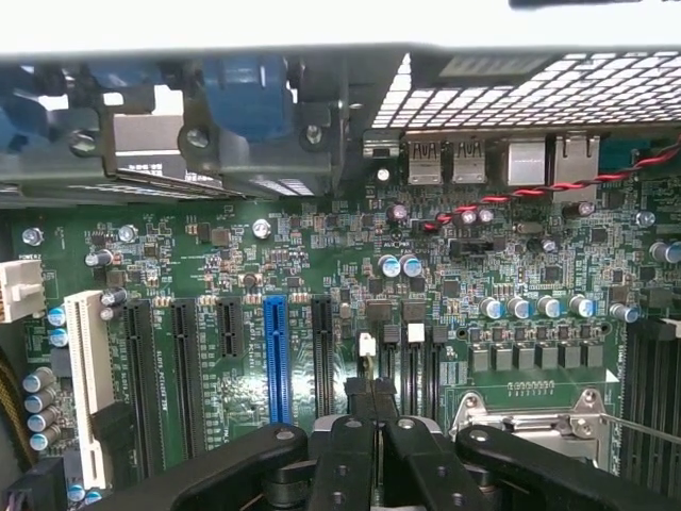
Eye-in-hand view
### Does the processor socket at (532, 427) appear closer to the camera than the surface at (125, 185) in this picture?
no

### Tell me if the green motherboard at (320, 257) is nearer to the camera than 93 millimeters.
no

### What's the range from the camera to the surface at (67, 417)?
about 19.3 centimeters

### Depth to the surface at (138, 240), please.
about 18.5 centimeters

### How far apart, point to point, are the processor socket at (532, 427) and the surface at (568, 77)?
about 16.0 centimeters

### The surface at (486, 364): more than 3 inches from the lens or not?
yes

